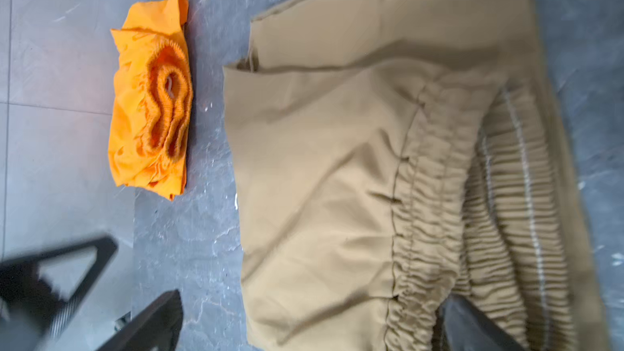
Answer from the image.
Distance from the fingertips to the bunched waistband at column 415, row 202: 9.4 cm.
